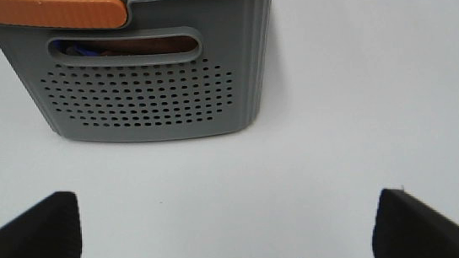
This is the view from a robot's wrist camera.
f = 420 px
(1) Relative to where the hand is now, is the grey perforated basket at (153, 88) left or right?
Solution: left
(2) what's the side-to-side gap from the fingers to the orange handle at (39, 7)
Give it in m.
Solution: left: 0.130 m
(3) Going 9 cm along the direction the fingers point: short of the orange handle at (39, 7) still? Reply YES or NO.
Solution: YES
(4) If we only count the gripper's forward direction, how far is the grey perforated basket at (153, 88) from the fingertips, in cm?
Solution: 25.5 cm
